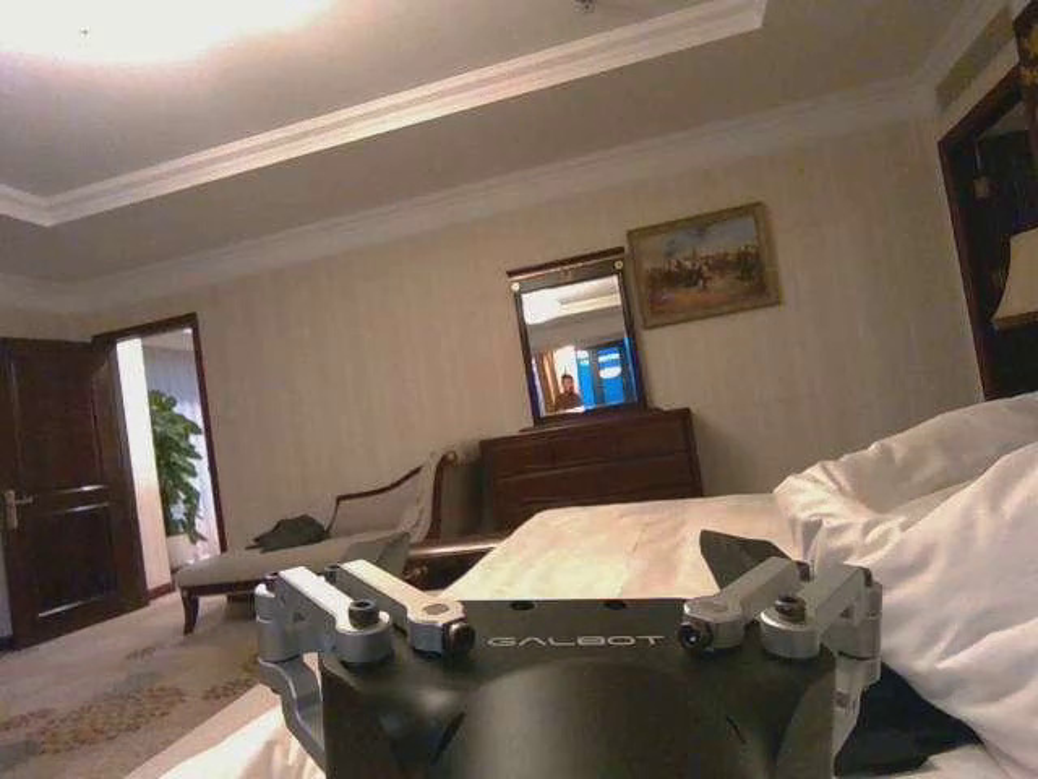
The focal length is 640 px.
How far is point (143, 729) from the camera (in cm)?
231.3
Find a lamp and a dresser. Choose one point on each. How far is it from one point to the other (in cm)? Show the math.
Lamp: pixel (1011, 315), depth ≈ 219.9 cm
Dresser: pixel (633, 455), depth ≈ 319.6 cm
Offset in the image plane ≈ 126.9 cm
Depth offset = 319.6 − 219.9 = 99.7 cm
Total distance = √(offset in the image plane² + depth offset²) = √(126.9² + 99.7²) = 161.4 cm
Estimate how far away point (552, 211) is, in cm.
376.0
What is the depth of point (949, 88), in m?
3.09
